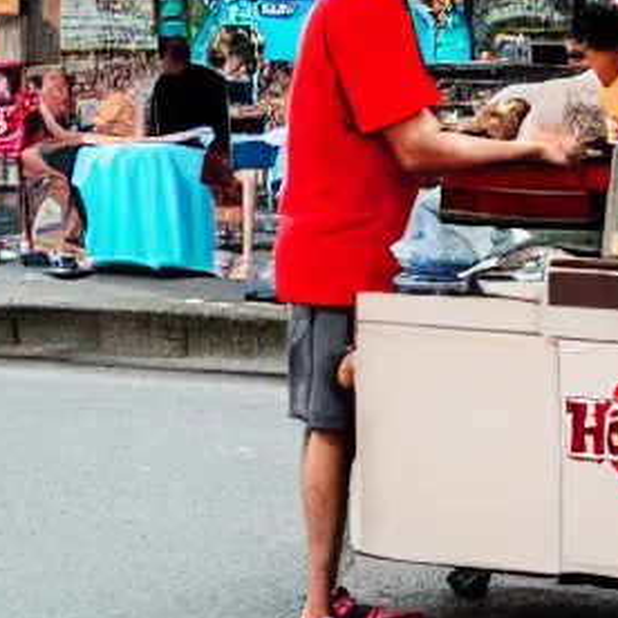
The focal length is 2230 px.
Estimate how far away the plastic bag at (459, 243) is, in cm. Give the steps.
Edges: (420, 193), (520, 242)
Physical size ≈ 27.8 cm
Size in the image = sqrt((520 - 420)^2 + (242 - 193)^2) = 111 px
Depth = focal length * physical size / size in the image = 2230 * 27.8 / 111 = 558.5 cm
